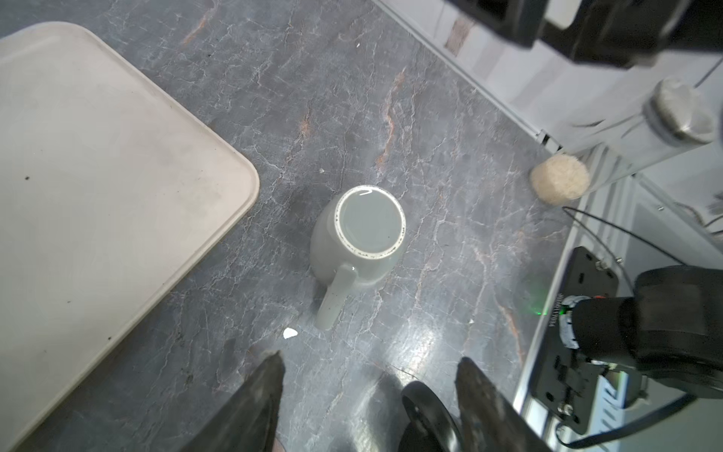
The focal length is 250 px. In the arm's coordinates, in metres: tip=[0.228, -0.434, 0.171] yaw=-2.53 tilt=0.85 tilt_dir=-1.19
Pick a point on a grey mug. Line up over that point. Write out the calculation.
Grey mug: at (363, 231)
Where the gripper would land: (325, 341)
Gap right in the image ~ 0.013 m
Gap up in the image ~ 0.071 m
Image right, in the arm's axes = (cos(yaw), sin(yaw)) = (cos(-2.53), sin(-2.53)) = (-0.819, -0.574)
Image up, in the arm's axes = (-sin(yaw), cos(yaw)) = (0.574, -0.819)
Move = gap right * image right + gap up * image up = 0.013 * (-0.819, -0.574) + 0.071 * (0.574, -0.819) = (0.030, -0.066) m
Target = tip + move = (0.228, -0.434) + (0.030, -0.066) = (0.258, -0.500) m
Distance to move = sqrt(0.030**2 + (-0.066)**2) = 0.072 m
Lined up before the move (within 0.02 m)? 0.072 >= 0.02, so no
